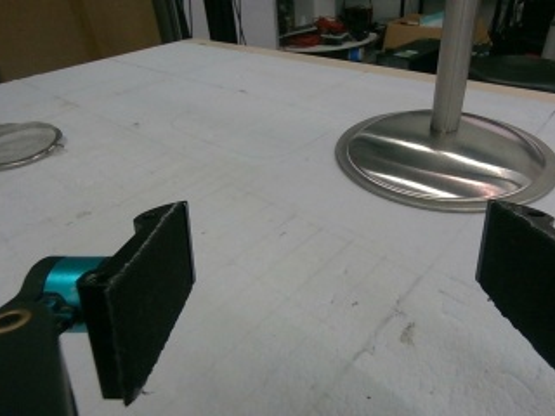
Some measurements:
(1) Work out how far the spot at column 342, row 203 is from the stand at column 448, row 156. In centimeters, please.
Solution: 7.8 centimeters
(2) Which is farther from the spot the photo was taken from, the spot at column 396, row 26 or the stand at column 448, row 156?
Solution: The spot at column 396, row 26
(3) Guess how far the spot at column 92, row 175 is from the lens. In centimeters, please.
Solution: 28.0 centimeters
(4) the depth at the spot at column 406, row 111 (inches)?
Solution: 12.5 inches
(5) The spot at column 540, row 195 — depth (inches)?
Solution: 8.2 inches
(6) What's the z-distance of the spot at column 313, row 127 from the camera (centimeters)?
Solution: 31.9 centimeters
